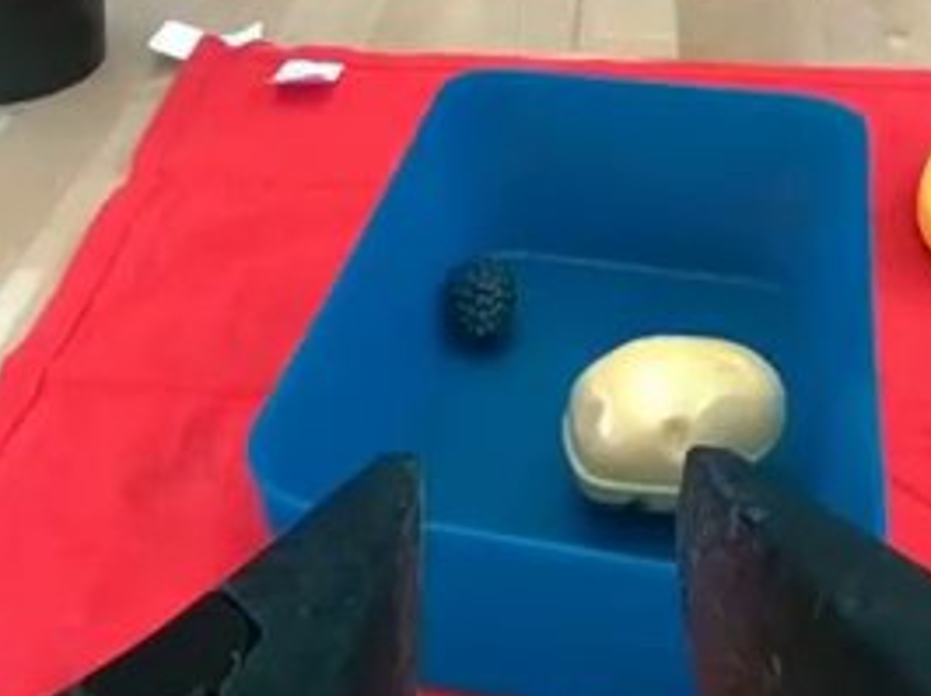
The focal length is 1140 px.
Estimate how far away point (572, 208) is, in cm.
37.2
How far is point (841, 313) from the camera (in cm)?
28.6
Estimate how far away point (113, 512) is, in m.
0.302
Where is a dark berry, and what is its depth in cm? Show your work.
Location: (481, 285)
Endpoints: (479, 260), (479, 348)
Span in pixels = 348 − 260 = 88 px
Physical span ≈ 2.7 cm
Distance = focal length × physical span ÷ span in pixels = 1140 × 2.7 ÷ 88 = 35.0 cm
